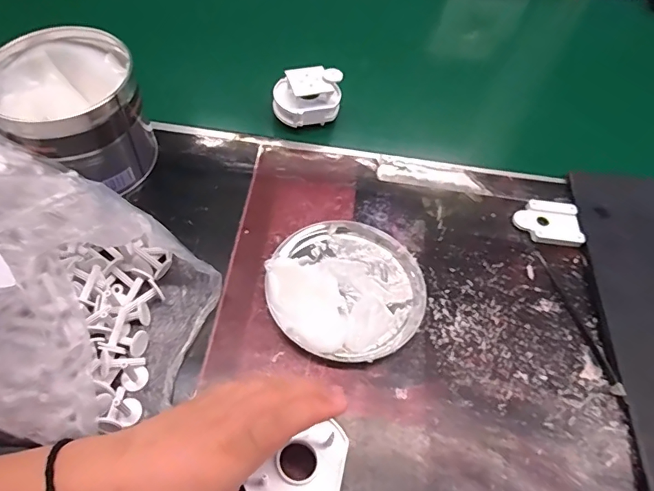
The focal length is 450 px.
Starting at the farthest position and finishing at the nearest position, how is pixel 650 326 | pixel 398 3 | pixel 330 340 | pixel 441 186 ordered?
pixel 398 3 > pixel 441 186 > pixel 650 326 > pixel 330 340

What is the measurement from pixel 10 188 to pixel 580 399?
451mm

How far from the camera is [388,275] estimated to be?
403 mm

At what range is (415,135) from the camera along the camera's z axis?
3.172ft

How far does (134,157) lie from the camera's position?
408 millimetres

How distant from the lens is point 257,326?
362mm

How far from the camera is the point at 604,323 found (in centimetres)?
39.3

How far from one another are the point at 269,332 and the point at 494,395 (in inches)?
6.88

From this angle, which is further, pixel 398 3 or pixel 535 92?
pixel 535 92

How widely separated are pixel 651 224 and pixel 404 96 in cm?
54.2

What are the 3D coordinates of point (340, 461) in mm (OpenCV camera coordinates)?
(7, 137, 286)

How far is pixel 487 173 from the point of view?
488 millimetres

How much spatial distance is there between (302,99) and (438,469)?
1.179ft

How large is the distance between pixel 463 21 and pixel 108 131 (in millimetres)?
652

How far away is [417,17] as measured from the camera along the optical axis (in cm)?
80.1

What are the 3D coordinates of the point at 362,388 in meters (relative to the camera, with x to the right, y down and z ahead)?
(0.025, 0.107, 0.344)

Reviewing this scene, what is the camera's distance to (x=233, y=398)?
0.278 m

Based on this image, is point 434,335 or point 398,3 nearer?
point 434,335

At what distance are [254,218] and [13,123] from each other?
0.691ft

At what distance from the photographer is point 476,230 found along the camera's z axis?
0.441m

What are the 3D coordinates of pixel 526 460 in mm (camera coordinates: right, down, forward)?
(135, 149, 329)

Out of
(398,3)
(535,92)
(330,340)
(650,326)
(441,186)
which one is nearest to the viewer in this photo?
(330,340)
